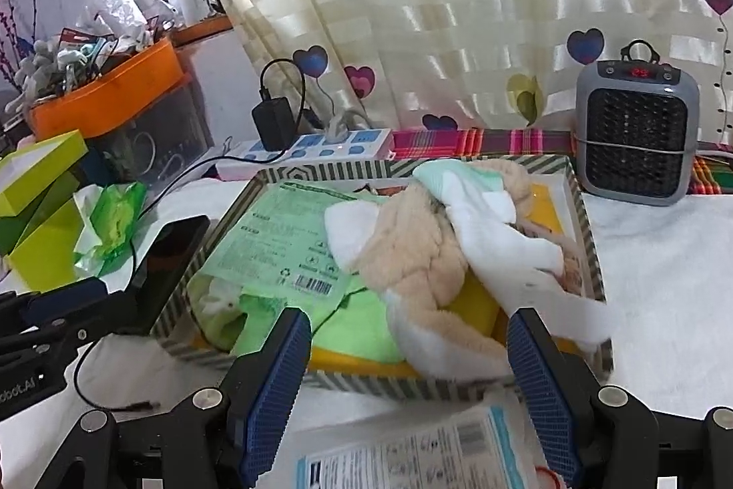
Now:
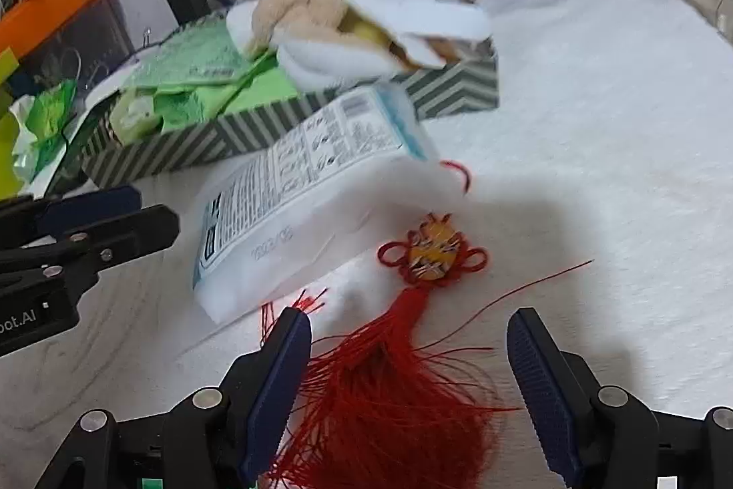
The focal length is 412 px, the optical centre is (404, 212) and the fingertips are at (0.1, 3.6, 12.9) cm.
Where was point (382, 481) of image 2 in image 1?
out of view
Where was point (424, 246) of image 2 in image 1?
out of view
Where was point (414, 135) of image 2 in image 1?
[523, 482]
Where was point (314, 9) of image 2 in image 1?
[435, 282]
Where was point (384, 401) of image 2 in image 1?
out of view
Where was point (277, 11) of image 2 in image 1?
[395, 269]
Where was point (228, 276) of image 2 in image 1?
out of view
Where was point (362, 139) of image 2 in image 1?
out of view
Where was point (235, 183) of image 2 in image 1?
[337, 464]
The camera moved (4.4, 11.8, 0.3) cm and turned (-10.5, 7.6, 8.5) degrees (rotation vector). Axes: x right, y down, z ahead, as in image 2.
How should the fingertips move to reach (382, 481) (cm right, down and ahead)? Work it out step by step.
Match in image 1: out of view, so can't triangulate
Depth by eye ≈ 11.5 cm
Right of the camera ≈ -0.8 cm
Down from the camera ≈ 8.9 cm
Offset = (right, down, depth) - fingertips = (-0.8, 8.9, 11.5) - (0.1, 3.6, 12.9) = (-0.9, 5.3, -1.4) cm
Would the fingertips close on that exact spot? no
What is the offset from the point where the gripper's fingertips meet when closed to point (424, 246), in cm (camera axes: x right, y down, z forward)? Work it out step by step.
Match in image 1: out of view, so can't triangulate
Depth by eye ≈ 17.2 cm
Right of the camera = (x - centre x) × depth / focal length = (424 - 404) × 17.2 / 412 = 0.8 cm
Down from the camera = (y - centre y) × depth / focal length = (246 - 212) × 17.2 / 412 = 1.4 cm
Offset = (right, down, depth) - fingertips = (0.8, 1.4, 17.2) - (0.1, 3.6, 12.9) = (0.7, -2.2, 4.3) cm
Would the fingertips close on that exact spot? no
